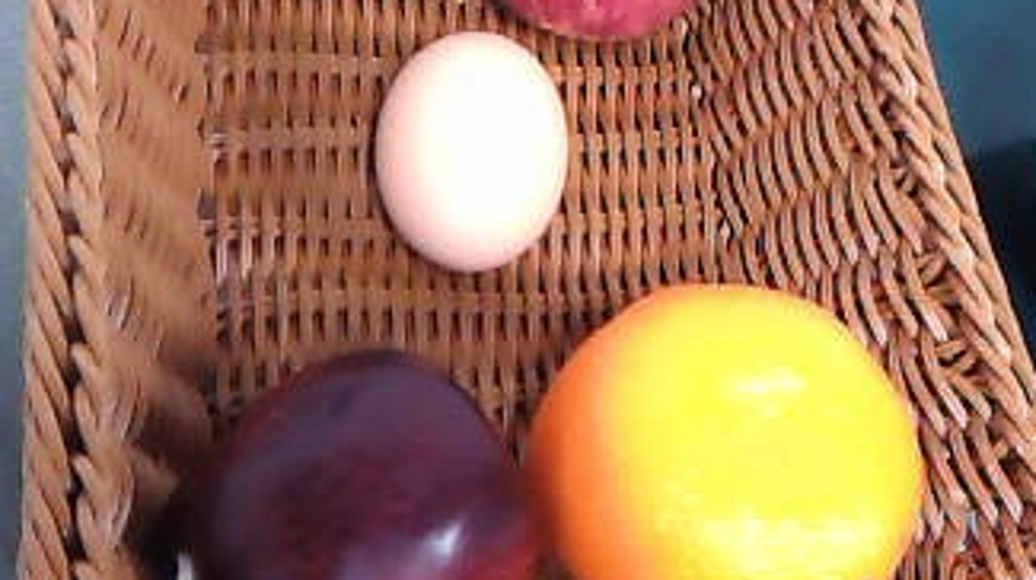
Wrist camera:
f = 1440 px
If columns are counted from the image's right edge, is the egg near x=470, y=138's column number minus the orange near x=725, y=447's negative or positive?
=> positive
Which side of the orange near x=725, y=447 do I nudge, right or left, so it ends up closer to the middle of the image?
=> right
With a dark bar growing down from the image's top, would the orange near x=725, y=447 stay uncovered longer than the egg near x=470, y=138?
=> yes
